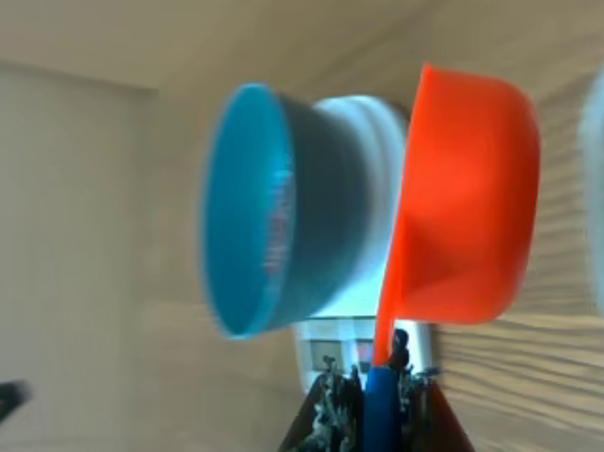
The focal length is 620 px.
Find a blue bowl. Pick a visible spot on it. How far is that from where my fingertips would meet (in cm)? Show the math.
Where the fingertips would meet: at (395, 409), depth: about 9.5 cm
Blue bowl: at (302, 203), depth: about 34.1 cm
Ahead = object depth - fingertip depth = 34.1 - 9.5 = 24.6 cm
Right of the fingertips: about -5.2 cm
Down from the fingertips: about -2.4 cm
Total distance = sqrt(ahead^2 + right^2 + down^2) = sqrt(24.6^2 + (-5.2)^2 + (-2.4)^2) = 25.3 cm
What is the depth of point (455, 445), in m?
0.070
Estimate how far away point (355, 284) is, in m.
0.411
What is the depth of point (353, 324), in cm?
42.9
